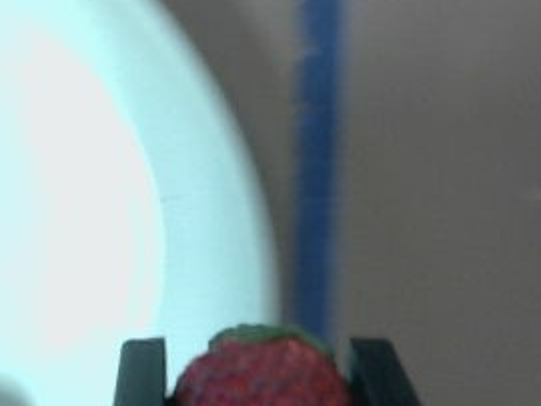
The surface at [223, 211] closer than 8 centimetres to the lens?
no
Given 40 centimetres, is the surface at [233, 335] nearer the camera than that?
yes
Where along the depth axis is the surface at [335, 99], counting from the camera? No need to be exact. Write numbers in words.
twenty-one centimetres
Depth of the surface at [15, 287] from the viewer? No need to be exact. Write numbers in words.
twenty-three centimetres
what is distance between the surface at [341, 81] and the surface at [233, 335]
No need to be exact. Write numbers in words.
seven centimetres
